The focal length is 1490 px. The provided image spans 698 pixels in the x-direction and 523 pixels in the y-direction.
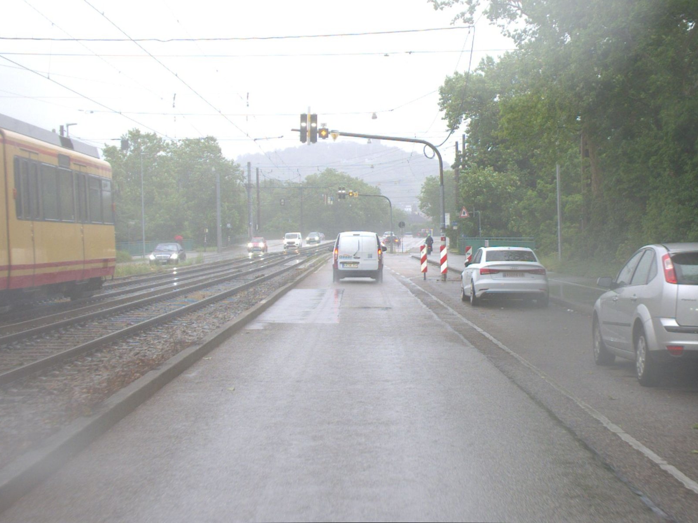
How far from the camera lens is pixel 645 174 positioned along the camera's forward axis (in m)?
43.8

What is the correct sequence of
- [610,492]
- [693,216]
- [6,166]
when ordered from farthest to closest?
1. [693,216]
2. [6,166]
3. [610,492]

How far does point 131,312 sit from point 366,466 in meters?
21.1

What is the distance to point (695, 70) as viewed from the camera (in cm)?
4276

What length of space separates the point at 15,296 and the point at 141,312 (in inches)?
183

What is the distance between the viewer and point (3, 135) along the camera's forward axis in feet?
83.8

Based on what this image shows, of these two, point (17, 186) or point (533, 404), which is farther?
point (17, 186)

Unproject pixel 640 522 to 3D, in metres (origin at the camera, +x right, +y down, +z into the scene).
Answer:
(1.60, 1.43, 8.19)

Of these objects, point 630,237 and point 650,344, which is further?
point 630,237

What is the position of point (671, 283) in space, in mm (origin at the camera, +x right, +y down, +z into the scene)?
(3254, 215, 15023)

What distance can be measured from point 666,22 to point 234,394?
27.3 metres

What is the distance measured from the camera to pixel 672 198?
41.8m

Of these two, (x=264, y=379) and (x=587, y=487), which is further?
(x=264, y=379)

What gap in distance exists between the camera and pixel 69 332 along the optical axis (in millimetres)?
24242

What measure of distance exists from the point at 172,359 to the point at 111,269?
18.6 m

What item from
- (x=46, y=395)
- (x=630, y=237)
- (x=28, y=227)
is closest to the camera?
(x=46, y=395)

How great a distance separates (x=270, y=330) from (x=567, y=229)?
4952 centimetres

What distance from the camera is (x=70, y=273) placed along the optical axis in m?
30.7

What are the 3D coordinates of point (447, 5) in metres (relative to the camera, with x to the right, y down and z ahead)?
(3.80, -9.84, 57.58)

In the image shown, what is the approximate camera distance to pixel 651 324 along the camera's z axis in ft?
51.5

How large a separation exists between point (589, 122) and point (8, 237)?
26.9 metres

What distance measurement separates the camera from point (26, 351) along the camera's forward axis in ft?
66.9

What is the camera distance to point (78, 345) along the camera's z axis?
70.3 ft
